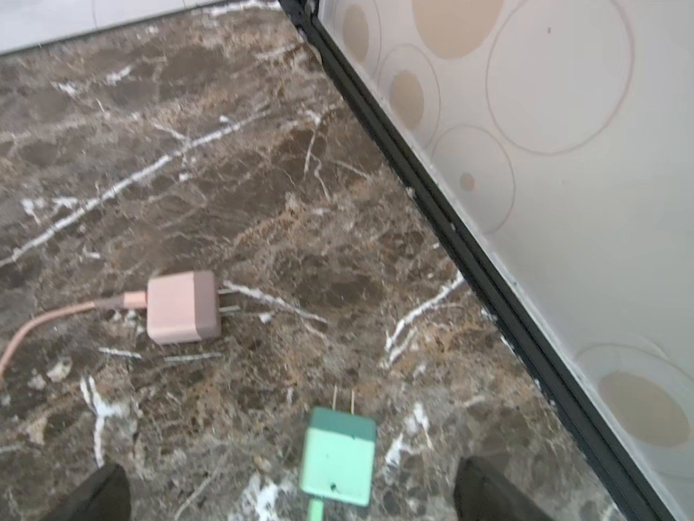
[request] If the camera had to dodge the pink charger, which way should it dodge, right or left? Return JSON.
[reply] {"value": "right"}
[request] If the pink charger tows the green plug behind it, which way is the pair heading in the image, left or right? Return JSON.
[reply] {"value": "left"}
